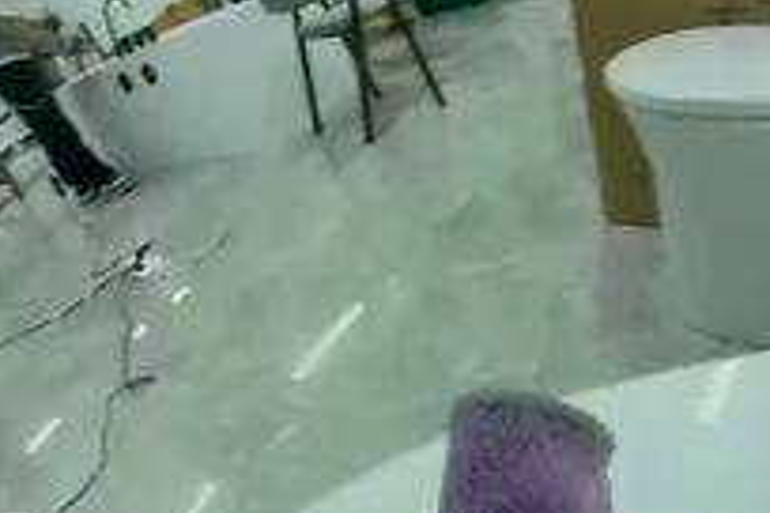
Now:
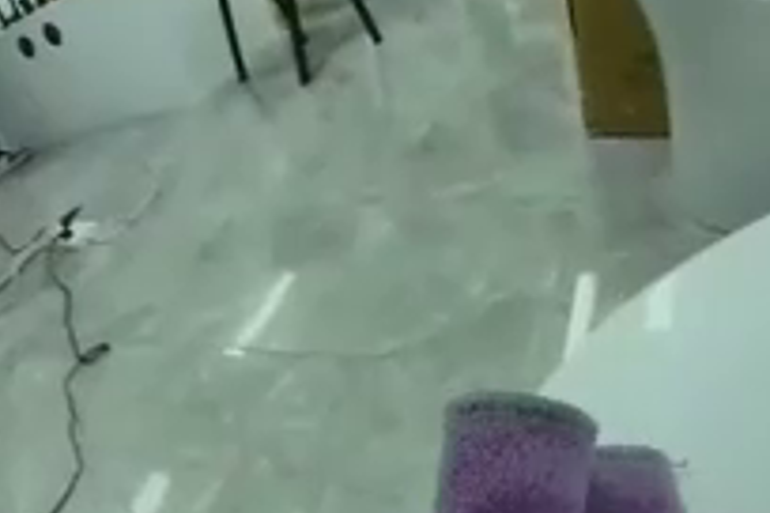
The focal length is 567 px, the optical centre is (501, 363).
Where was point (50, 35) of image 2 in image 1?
[147, 75]
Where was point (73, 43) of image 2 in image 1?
[166, 84]
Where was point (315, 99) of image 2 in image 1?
[377, 158]
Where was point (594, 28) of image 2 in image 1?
[607, 128]
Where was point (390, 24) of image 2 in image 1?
[457, 89]
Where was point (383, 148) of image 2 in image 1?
[420, 219]
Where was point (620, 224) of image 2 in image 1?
[612, 316]
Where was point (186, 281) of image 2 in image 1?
[229, 326]
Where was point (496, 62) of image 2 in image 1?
[542, 137]
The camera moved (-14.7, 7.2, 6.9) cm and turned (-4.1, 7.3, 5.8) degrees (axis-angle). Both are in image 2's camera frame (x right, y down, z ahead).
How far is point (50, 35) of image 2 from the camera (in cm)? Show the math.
Match in image 1: (147, 75)
Lens distortion: too large to triangulate
Depth by eye ≈ 177.0 cm
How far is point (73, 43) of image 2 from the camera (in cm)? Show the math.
Match in image 1: (166, 84)
Lens distortion: too large to triangulate
Depth by eye ≈ 178.9 cm
